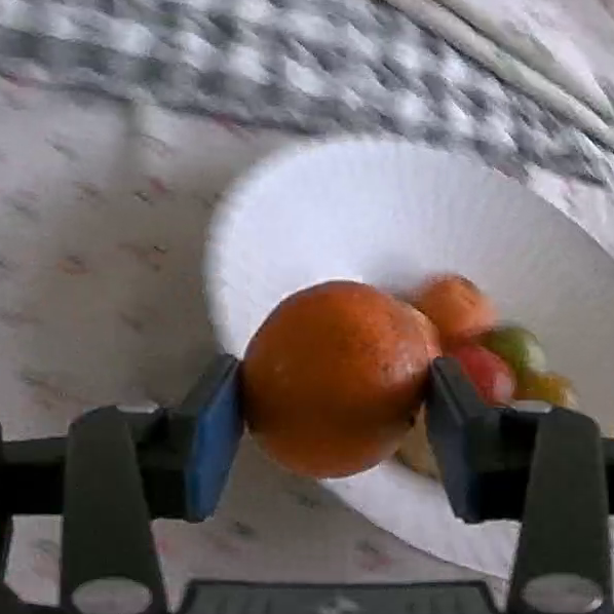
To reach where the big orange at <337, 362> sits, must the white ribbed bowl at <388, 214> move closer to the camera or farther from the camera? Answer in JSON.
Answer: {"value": "closer"}
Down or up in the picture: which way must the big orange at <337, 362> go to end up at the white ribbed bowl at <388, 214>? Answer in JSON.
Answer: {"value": "up"}
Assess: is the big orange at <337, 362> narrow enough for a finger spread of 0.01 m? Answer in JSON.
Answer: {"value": false}
